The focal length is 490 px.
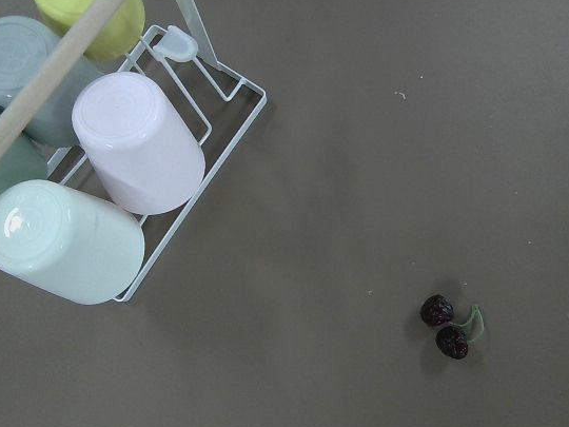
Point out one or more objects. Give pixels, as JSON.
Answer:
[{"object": "cup rack", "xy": [197, 195]}]

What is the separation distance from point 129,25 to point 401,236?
0.924 ft

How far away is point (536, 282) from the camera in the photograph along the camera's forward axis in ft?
1.38

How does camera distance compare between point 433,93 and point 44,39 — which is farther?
point 433,93

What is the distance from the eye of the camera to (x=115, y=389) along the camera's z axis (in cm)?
41.8

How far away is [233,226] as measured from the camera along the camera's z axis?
439mm

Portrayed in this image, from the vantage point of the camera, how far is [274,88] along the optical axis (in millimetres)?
461

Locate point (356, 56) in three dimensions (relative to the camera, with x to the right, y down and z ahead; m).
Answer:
(0.069, -0.150, 0.464)

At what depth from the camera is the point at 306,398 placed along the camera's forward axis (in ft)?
1.35

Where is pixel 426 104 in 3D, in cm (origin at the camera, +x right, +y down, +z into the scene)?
(13.2, -10.1, 45.3)

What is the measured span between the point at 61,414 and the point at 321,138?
32.6 cm

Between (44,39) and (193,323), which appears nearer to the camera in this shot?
(44,39)

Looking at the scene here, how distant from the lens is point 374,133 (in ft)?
1.48

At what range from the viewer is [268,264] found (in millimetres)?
432

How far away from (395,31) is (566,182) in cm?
21.2

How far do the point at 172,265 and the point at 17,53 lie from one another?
0.20 m

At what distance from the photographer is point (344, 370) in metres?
0.41
